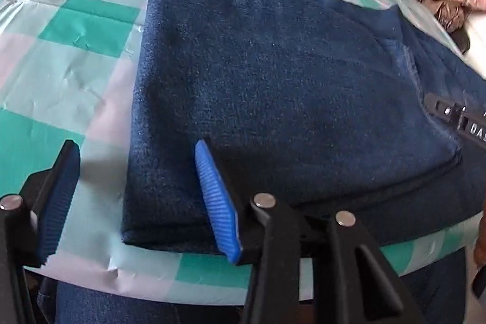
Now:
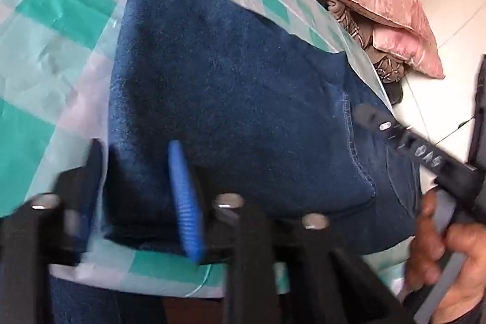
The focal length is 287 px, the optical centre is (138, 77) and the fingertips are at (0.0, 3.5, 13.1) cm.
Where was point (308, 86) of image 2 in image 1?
[364, 47]
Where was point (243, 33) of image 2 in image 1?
[278, 7]
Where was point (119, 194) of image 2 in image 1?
[142, 199]
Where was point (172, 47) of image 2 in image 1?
[200, 37]
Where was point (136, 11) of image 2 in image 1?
[156, 11]
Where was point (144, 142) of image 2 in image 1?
[166, 145]
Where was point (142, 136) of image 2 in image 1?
[165, 140]
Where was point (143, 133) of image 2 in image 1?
[166, 137]
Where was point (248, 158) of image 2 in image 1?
[302, 136]
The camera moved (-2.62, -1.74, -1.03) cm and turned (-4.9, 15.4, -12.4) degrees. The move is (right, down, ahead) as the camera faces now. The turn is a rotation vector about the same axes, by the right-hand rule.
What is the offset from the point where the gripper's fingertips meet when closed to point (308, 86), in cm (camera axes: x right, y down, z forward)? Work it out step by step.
In image 1: (364, 47)
Lens distortion: too large to triangulate
Estimated depth: about 27.0 cm
Right of the camera: about 18.3 cm
Down from the camera: about 0.9 cm
From the fingertips = (right, down, depth) - fingertips = (18.3, 0.9, 27.0) - (0.0, 3.5, 13.1) = (18.3, -2.6, 13.9) cm
Between the fingers? no
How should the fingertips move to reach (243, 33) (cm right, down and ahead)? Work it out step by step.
In image 1: (278, 7)
Lens distortion: too large to triangulate
Estimated depth: about 25.0 cm
Right of the camera: about 9.7 cm
Down from the camera: about -4.1 cm
From the fingertips = (right, down, depth) - fingertips = (9.7, -4.1, 25.0) - (0.0, 3.5, 13.1) = (9.7, -7.6, 11.9) cm
Between the fingers? no
